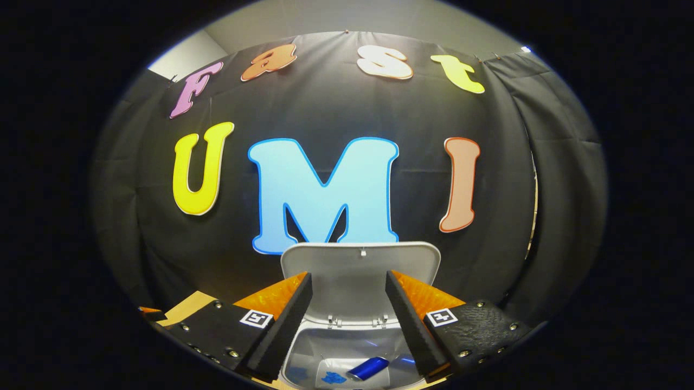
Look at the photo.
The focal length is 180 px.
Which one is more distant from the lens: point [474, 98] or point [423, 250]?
Probably point [474, 98].

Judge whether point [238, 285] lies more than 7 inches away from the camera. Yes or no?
yes

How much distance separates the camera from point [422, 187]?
15.5 inches.

